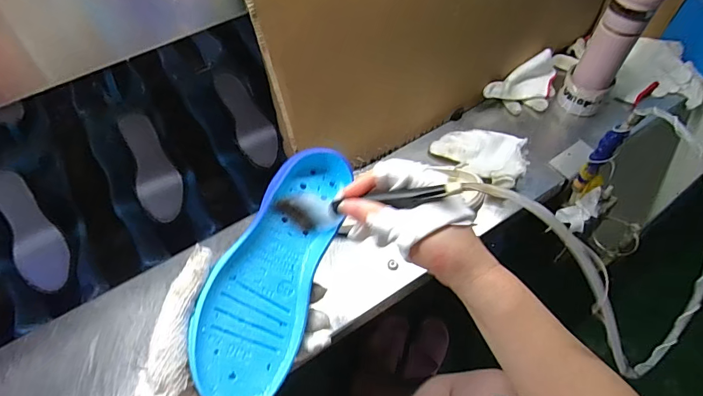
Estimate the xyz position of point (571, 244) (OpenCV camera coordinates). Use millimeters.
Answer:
(155, 33, 291)

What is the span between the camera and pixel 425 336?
4.125 feet

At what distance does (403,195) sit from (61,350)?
1.805ft

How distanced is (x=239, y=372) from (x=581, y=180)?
62.0cm

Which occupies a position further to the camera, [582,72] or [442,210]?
[582,72]

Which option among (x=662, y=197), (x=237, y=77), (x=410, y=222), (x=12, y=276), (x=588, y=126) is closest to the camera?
(x=410, y=222)

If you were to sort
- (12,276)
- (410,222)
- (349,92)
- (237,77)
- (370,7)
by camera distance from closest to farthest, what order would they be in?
(410,222) → (370,7) → (349,92) → (12,276) → (237,77)

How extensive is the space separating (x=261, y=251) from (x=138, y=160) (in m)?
0.506

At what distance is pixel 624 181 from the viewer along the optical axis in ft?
3.228

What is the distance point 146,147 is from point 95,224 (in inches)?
9.34

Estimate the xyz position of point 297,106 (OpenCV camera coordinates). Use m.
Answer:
(-0.071, -0.122, 0.566)

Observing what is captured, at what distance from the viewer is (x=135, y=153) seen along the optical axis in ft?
2.492

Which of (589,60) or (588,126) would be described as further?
(588,126)

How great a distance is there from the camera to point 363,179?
13.44 inches

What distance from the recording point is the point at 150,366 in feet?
1.030

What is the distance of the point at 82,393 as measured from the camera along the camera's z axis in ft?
1.844

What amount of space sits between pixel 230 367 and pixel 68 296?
0.527 meters

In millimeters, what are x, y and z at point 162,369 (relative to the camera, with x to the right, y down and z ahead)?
(-139, 126, 314)

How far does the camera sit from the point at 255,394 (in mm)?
319

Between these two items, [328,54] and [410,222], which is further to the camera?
[328,54]

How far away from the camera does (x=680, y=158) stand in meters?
0.952

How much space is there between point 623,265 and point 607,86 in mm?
384

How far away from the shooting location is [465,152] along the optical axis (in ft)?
2.357
